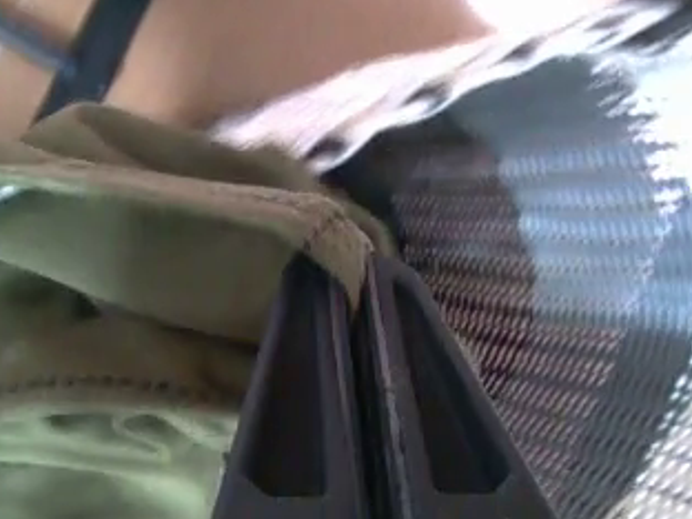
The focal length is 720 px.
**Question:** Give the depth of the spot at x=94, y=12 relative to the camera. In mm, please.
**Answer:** 560 mm

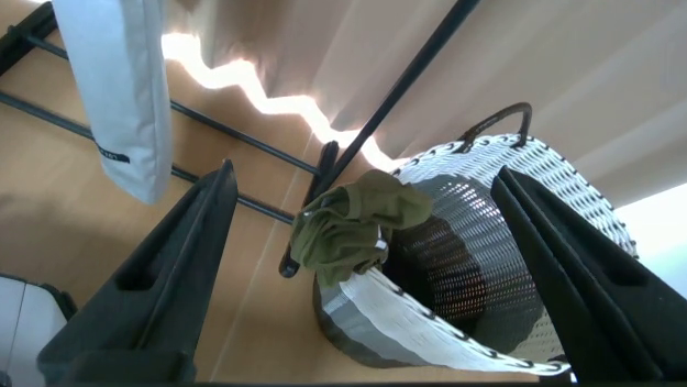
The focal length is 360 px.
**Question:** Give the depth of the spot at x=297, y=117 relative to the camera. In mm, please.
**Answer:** 956 mm

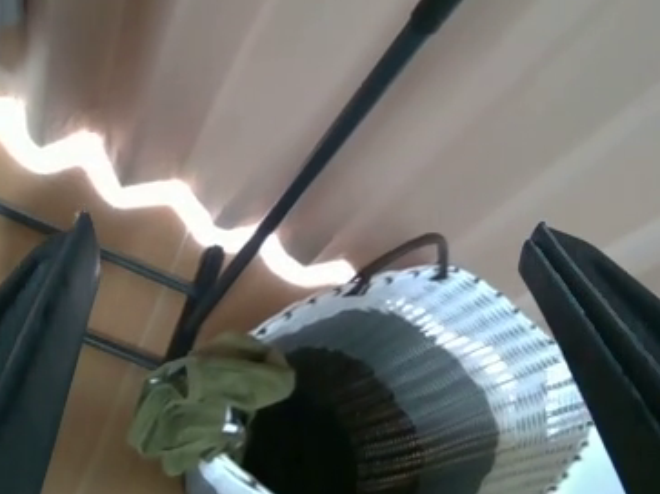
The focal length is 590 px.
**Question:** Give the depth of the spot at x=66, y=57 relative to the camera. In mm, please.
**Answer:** 910 mm

